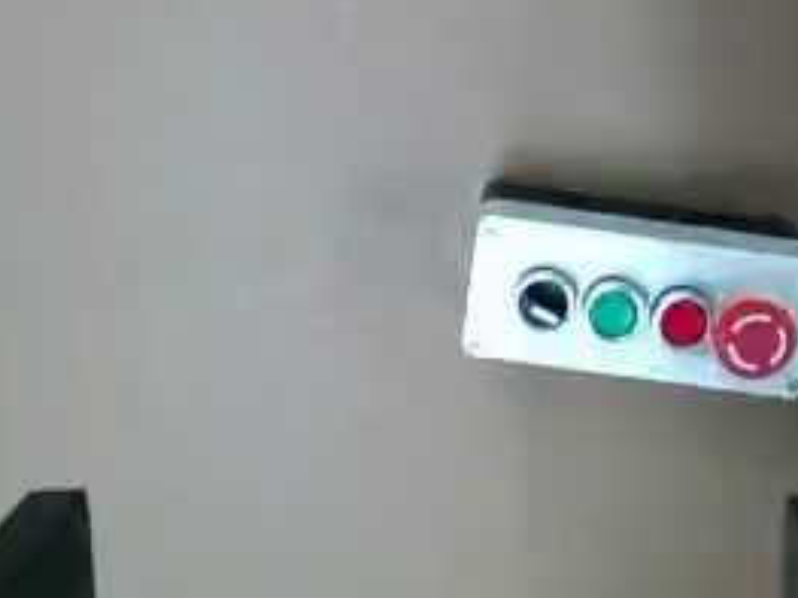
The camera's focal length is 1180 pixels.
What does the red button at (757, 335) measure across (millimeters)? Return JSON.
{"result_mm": 38}
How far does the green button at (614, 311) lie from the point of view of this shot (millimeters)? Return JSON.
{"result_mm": 554}
